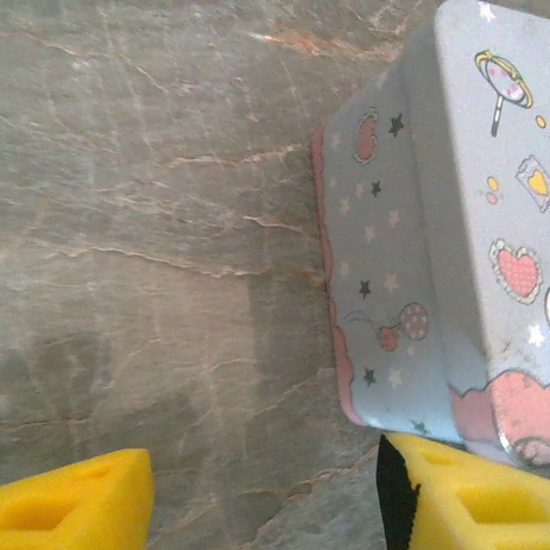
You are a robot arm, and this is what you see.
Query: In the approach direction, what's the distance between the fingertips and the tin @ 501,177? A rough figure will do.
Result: Around 6 cm
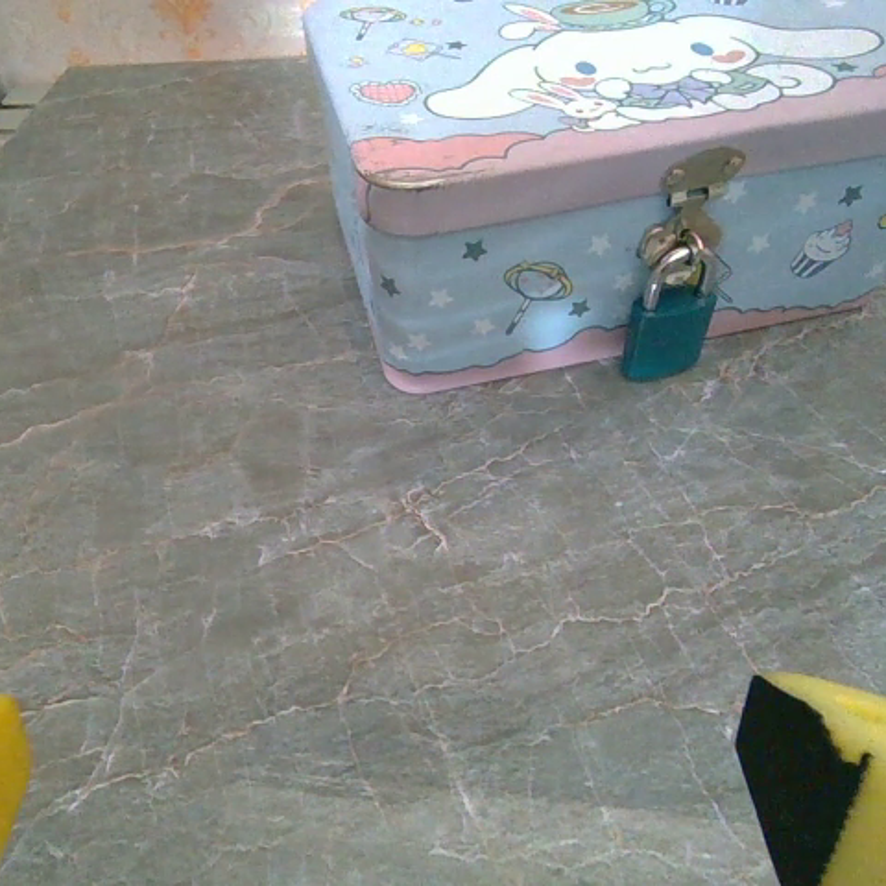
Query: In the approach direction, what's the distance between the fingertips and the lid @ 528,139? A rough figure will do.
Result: Around 13 cm
